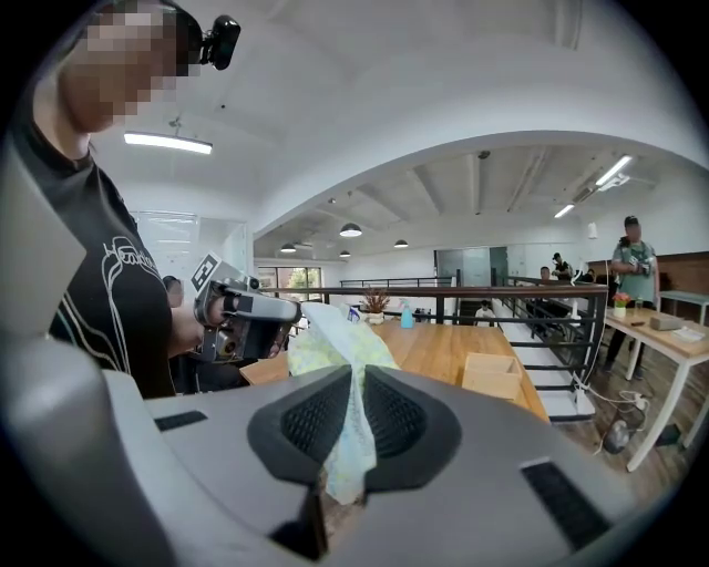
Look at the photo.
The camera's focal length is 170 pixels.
Question: How far is point 452,208 from point 410,195, in centimetres? No need to be exact. Digits only.
Answer: 238

Question: How far is point 384,255 from point 442,183, in centimetres? No need to be exact. Digits only.
Answer: 426

Question: How far is point 340,131 from point 469,372, in centimetres? No need to be exact. Digits only.
Answer: 318

Question: how far away is point 469,372 from the camera in this shot
Give it in centimetres. No need to be exact. Digits only.
Answer: 50

